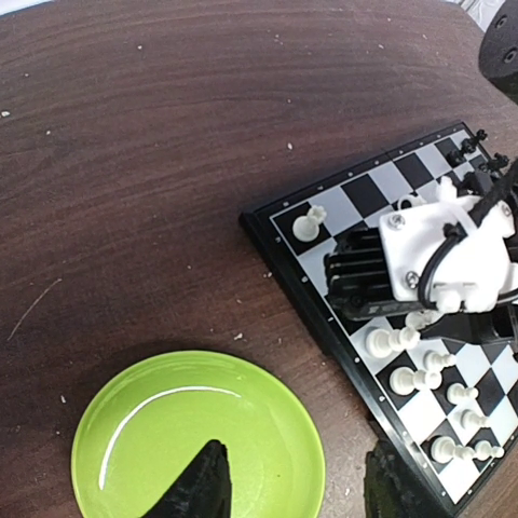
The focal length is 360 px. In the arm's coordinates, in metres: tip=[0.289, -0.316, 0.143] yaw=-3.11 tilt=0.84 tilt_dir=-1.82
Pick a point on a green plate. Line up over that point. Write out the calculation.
Green plate: at (149, 421)
Where the gripper would land: (236, 428)
Error right in the image ≈ -0.052 m
Error up in the image ≈ 0.001 m
Image right, in the arm's axes = (cos(yaw), sin(yaw)) = (cos(-3.11), sin(-3.11)) = (-1.000, -0.032)
Image up, in the arm's axes = (-sin(yaw), cos(yaw)) = (0.032, -1.000)
Move = error right × image right + error up × image up = -0.052 × (-1.000, -0.032) + 0.001 × (0.032, -1.000) = (0.052, 0.001) m
Target = tip + move = (0.289, -0.316) + (0.052, 0.001) = (0.341, -0.315) m
Length of the move = √(0.052² + 0.001²) = 0.052 m
Already lined up (within 0.02 m)? 0.052 ≥ 0.02, so no
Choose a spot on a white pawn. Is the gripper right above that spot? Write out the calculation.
White pawn: at (304, 227)
Where the gripper would land: (236, 428)
Error right in the image ≈ 0.037 m
Error up in the image ≈ 0.130 m
Image right, in the arm's axes = (cos(yaw), sin(yaw)) = (cos(-3.11), sin(-3.11)) = (-1.000, -0.032)
Image up, in the arm's axes = (-sin(yaw), cos(yaw)) = (0.032, -1.000)
Move = error right × image right + error up × image up = 0.037 × (-1.000, -0.032) + 0.130 × (0.032, -1.000) = (-0.033, -0.131) m
Target = tip + move = (0.289, -0.316) + (-0.033, -0.131) = (0.256, -0.447) m
Length of the move = √((-0.033)² + (-0.131)²) = 0.135 m
Lined up (within 0.02 m)? 0.135 ≥ 0.02, so no
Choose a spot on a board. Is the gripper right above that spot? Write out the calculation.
Board: at (363, 193)
Where the gripper would land: (236, 428)
Error right in the image ≈ 0.086 m
Error up in the image ≈ 0.170 m
Image right, in the arm's axes = (cos(yaw), sin(yaw)) = (cos(-3.11), sin(-3.11)) = (-1.000, -0.032)
Image up, in the arm's axes = (-sin(yaw), cos(yaw)) = (0.032, -1.000)
Move = error right × image right + error up × image up = 0.086 × (-1.000, -0.032) + 0.170 × (0.032, -1.000) = (-0.081, -0.173) m
Target = tip + move = (0.289, -0.316) + (-0.081, -0.173) = (0.208, -0.489) m
Length of the move = √((-0.081)² + (-0.173)²) = 0.191 m
Lined up (within 0.02 m)? 0.191 ≥ 0.02, so no
